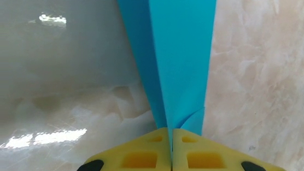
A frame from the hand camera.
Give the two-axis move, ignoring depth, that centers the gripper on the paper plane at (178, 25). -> right: 3 mm, up: 34 mm
